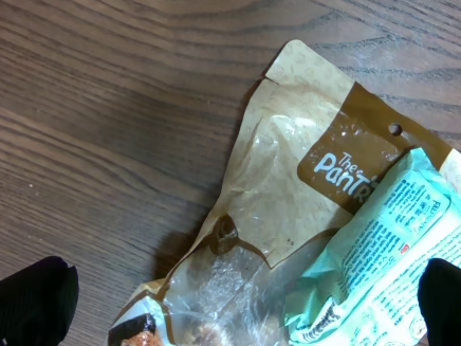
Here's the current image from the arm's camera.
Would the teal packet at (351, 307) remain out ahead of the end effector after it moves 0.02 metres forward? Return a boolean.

True

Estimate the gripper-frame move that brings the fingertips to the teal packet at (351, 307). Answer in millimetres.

Right by 59 millimetres; down by 72 millimetres; forward by 50 millimetres.

